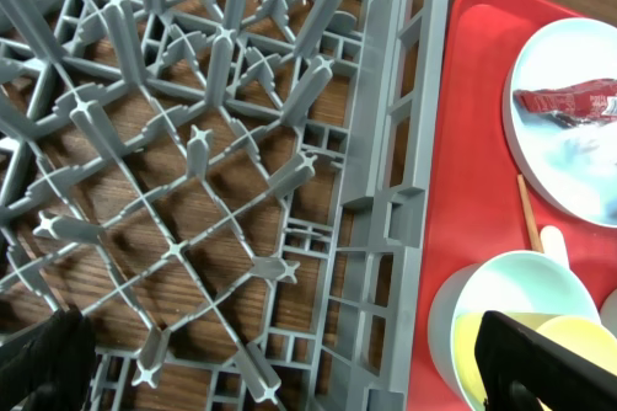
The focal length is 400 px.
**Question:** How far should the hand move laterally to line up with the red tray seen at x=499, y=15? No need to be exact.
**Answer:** right by 0.19 m

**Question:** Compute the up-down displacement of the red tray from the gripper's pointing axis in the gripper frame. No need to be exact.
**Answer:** up by 0.06 m

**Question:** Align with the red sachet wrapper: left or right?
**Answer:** right

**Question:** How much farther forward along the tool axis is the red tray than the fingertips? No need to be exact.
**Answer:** 0.32 m

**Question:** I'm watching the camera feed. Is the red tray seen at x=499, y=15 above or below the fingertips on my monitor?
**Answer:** above

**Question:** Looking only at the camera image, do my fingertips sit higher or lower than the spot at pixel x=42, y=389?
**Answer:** higher

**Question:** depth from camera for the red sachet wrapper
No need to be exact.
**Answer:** 0.34 m

